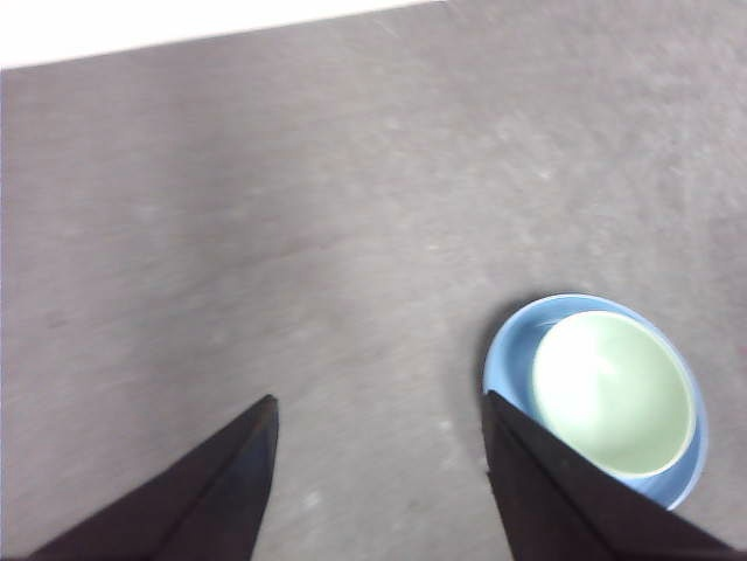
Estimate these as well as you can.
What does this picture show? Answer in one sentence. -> A pale green rounded dish sits inside a blue round dish on a grey-brown surface, with two dark gripper fingers at the bottom of the view.
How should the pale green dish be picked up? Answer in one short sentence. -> Grip it gently by its rim and lift it straight up so it doesn't drag the dish around it.
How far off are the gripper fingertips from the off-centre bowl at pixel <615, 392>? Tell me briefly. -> 43.3 cm from the fingertips.
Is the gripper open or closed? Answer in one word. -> Open
